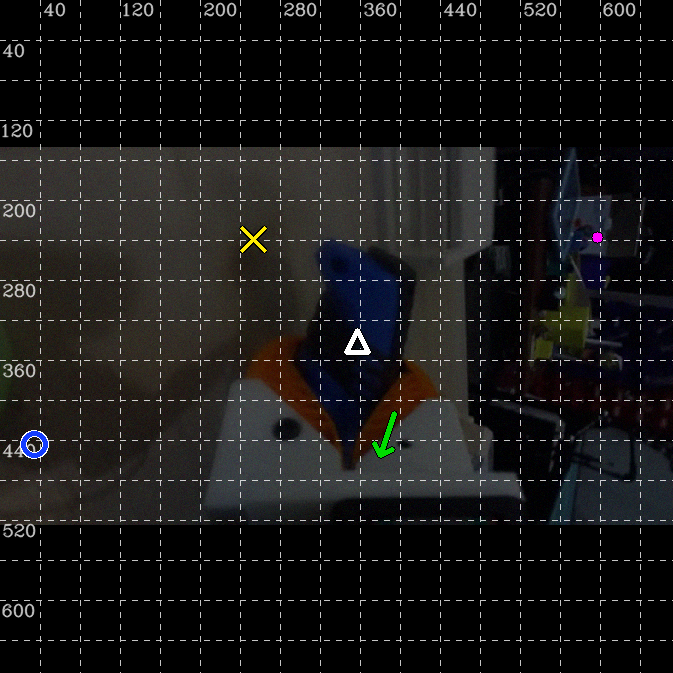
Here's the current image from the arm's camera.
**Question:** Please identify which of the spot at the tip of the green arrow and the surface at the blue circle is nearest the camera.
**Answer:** the spot at the tip of the green arrow

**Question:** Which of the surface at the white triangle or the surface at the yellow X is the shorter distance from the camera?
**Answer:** the surface at the white triangle

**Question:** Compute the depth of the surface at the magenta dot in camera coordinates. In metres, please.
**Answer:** 1.344 metres

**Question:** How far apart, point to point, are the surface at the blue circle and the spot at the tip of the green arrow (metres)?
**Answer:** 0.129 metres

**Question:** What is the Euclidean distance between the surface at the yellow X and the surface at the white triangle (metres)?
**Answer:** 0.087 metres

